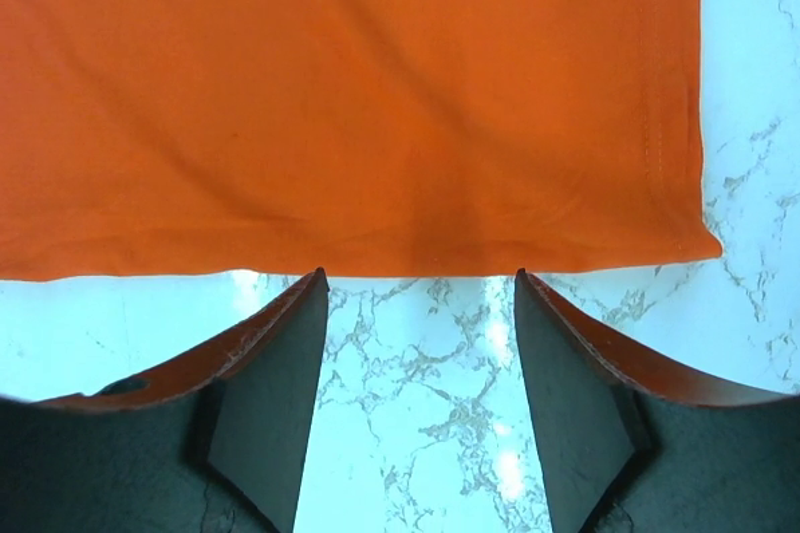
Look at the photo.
<question>Is the orange cloth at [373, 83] at a distance of less than 20 centimetres from the tips of the gripper fingers? Answer yes or no.</question>
<answer>Yes</answer>
